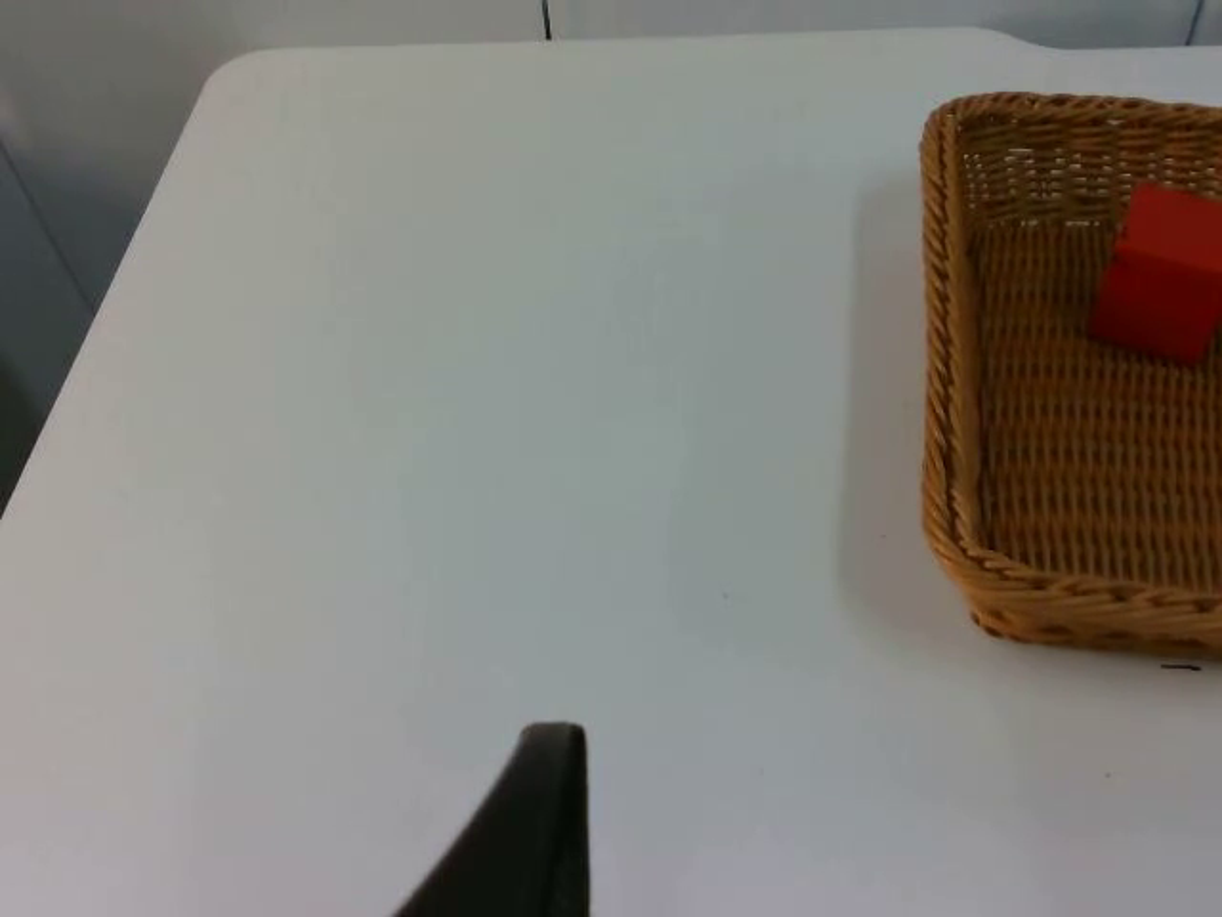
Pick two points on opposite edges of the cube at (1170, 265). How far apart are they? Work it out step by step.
Actual size ≈ 6.9 cm
Edges: (1146, 355), (1189, 194)
Apparent size = √((1189 − 1146)² + (355 − 194)²) = 167 px
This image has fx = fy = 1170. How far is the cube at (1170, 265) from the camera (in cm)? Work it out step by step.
Distance = focal length × actual size / apparent size = 1170 × 6.9 / 167 = 48.3 cm
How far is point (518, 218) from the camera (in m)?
0.630
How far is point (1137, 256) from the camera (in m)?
0.483
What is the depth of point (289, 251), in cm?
62.4
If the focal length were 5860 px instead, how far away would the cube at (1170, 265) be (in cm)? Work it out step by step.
Distance = focal length × actual size / apparent size = 5860 × 6.9 / 167 = 242.1 cm
